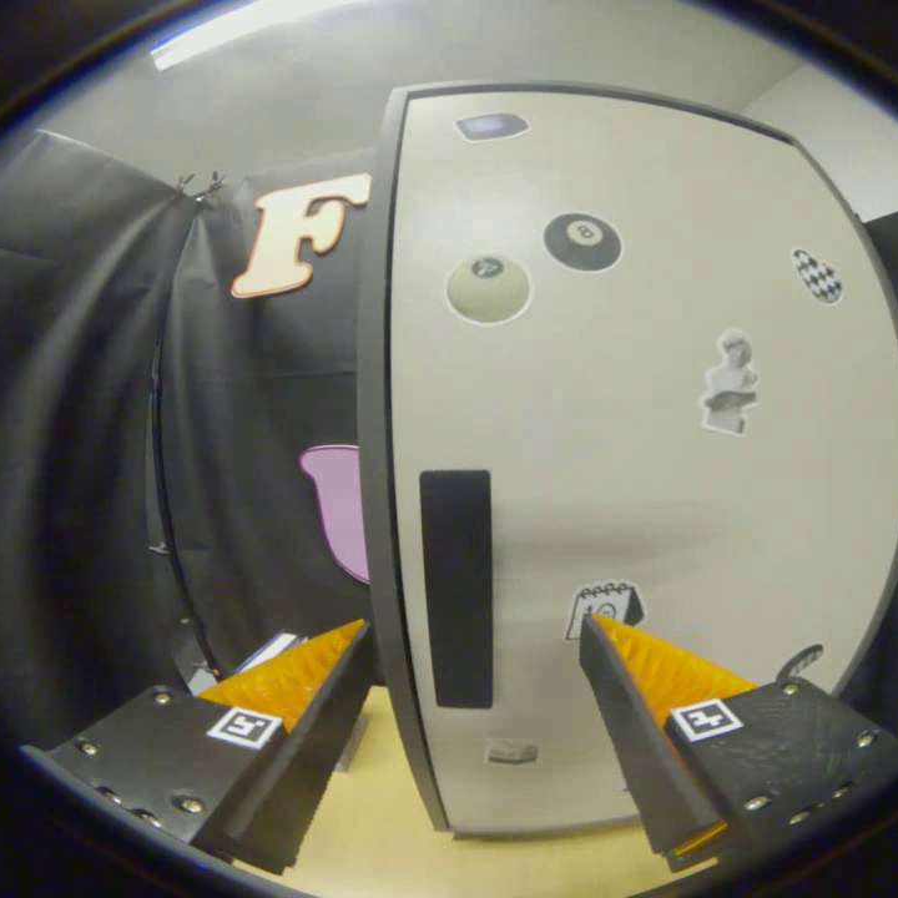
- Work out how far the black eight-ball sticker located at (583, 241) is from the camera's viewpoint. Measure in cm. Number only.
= 18.1
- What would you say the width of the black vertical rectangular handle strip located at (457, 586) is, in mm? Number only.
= 33
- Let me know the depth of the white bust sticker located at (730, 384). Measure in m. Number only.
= 0.181
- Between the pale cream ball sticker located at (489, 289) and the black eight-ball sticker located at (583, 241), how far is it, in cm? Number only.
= 6.1
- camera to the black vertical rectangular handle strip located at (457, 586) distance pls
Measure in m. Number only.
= 0.191
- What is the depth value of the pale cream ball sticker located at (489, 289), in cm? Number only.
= 18.7
